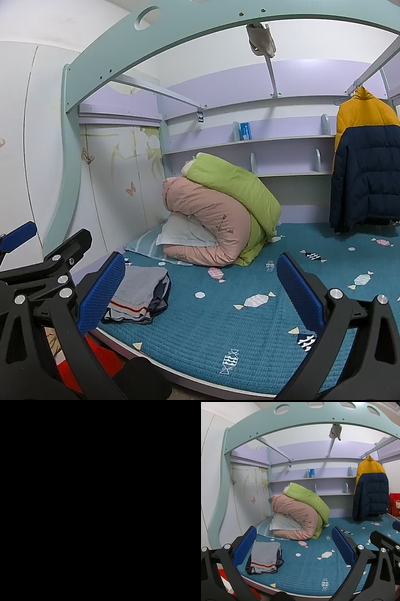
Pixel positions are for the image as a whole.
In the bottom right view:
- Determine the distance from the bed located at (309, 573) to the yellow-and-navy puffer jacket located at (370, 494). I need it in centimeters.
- About 110.0 centimeters.
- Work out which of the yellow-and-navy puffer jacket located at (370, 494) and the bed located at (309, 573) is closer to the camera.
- The bed.
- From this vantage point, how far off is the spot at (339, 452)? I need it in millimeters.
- About 1186 millimeters.
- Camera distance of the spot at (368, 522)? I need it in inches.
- About 41.0 inches.
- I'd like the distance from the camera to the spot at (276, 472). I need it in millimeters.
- About 1475 millimeters.
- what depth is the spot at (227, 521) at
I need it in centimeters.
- About 67.2 centimeters.
